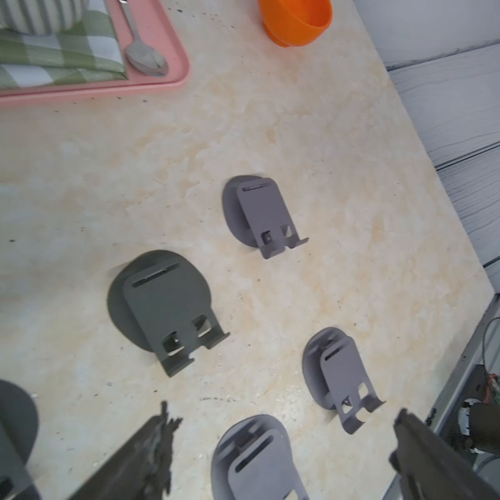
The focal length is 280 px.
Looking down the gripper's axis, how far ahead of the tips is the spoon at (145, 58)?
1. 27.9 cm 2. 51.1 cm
1
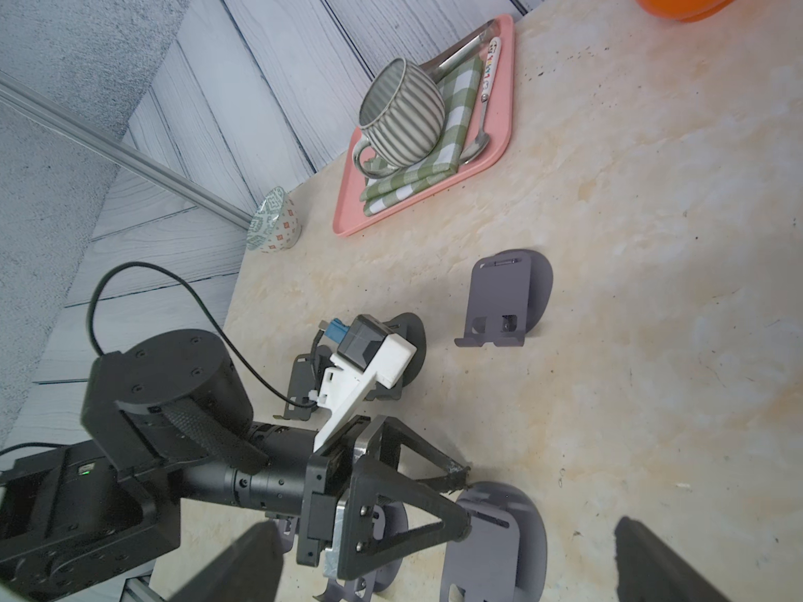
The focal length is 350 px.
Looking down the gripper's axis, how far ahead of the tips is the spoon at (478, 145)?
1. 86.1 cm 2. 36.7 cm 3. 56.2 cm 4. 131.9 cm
2
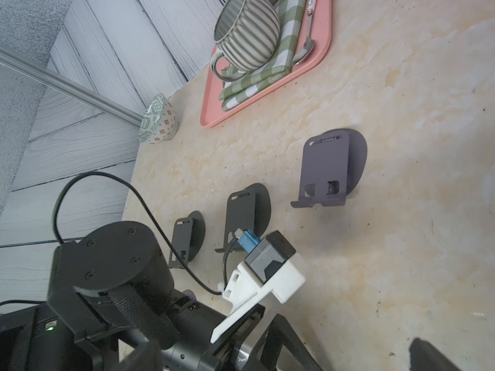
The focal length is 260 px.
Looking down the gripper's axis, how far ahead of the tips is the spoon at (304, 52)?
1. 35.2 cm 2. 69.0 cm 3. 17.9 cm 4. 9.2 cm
1
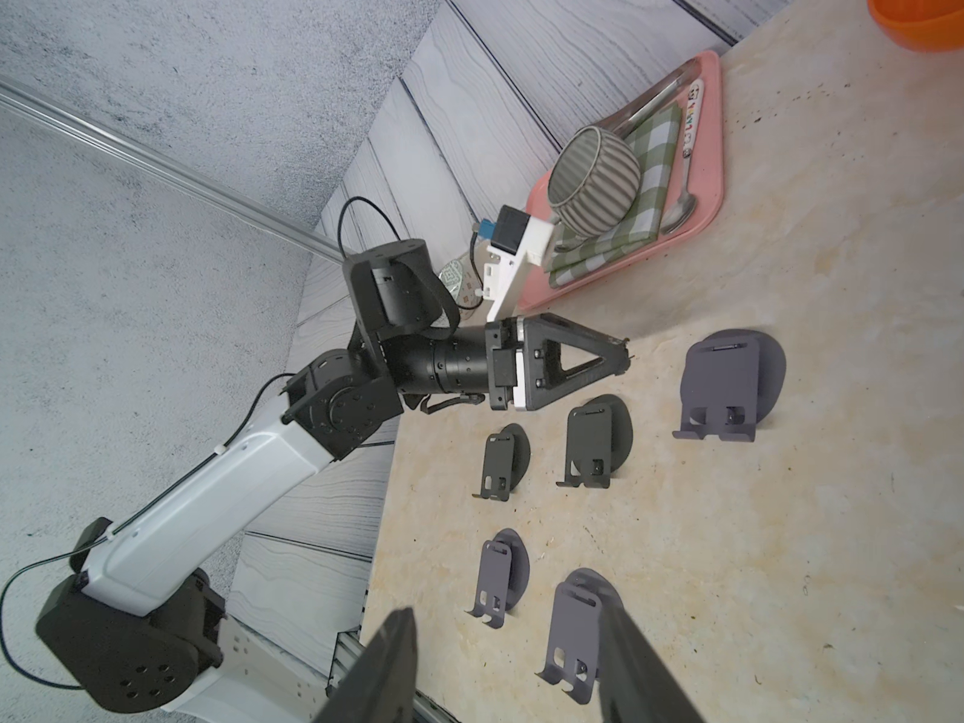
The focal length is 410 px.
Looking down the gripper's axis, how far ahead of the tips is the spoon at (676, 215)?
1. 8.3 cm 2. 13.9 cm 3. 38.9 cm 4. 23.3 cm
3
